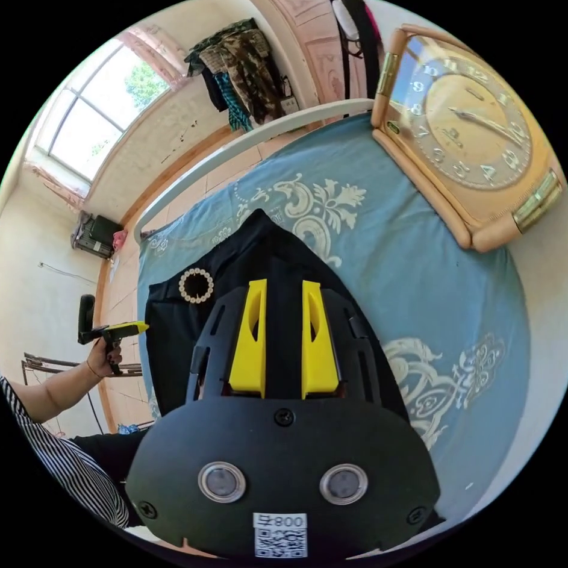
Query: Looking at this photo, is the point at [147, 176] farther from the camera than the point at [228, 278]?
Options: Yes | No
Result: Yes
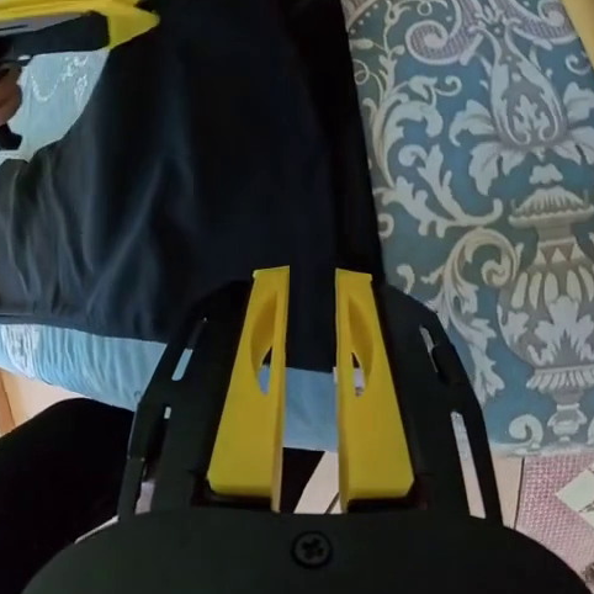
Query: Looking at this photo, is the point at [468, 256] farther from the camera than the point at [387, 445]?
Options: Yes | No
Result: Yes
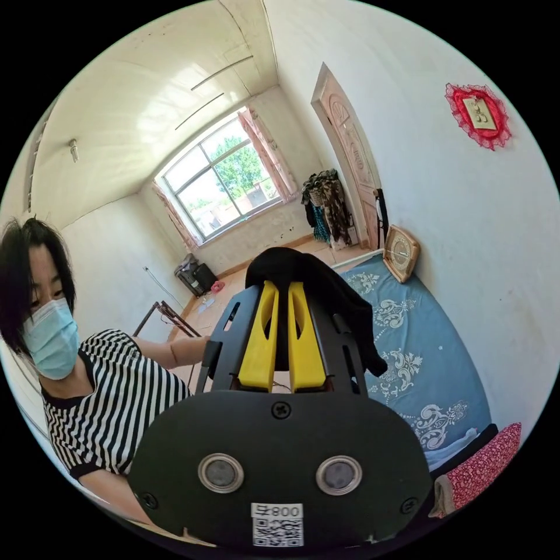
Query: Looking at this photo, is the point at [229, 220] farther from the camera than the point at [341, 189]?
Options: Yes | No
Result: Yes
